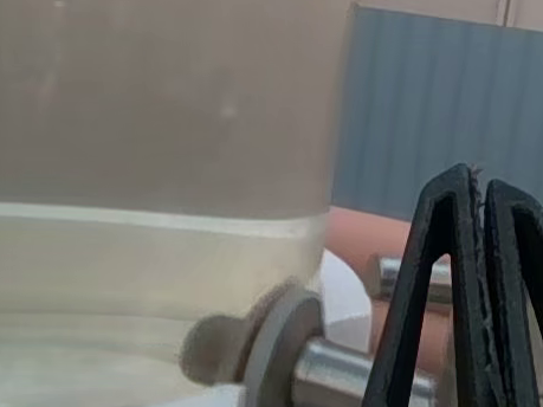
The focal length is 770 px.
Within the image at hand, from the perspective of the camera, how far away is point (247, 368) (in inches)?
7.39

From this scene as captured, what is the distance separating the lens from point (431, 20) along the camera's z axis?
116.1 centimetres

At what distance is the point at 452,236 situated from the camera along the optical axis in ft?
0.391

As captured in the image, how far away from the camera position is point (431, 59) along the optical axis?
3.834 ft

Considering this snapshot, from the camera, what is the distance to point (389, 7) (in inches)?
49.13

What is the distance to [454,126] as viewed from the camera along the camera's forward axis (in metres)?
1.158

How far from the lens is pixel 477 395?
8.9 centimetres

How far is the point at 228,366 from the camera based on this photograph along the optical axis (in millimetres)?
192

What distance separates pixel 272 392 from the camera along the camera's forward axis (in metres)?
0.190
